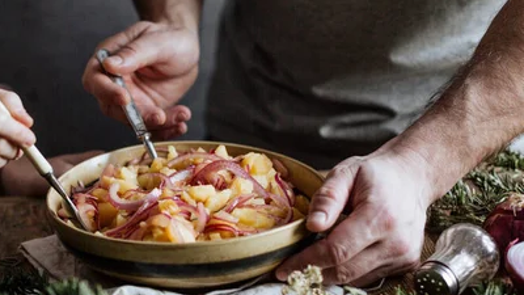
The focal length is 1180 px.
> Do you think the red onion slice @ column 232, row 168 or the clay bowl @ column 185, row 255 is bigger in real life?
The clay bowl.
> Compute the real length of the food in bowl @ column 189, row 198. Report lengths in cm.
23.7 centimetres.
